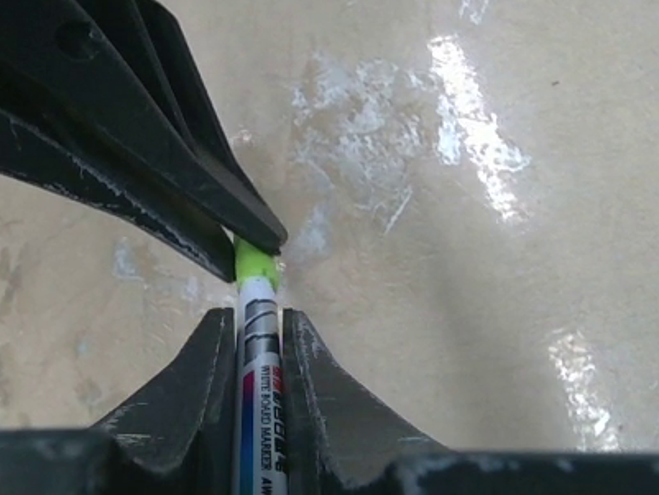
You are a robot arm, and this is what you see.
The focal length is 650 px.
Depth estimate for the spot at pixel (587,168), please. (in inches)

10.7in

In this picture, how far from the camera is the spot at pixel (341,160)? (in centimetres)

30.3cm

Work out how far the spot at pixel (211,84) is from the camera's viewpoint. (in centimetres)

33.4cm

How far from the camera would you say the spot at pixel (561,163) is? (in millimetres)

275mm

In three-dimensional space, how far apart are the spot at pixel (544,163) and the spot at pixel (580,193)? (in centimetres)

1.9cm

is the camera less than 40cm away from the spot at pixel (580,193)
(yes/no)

yes

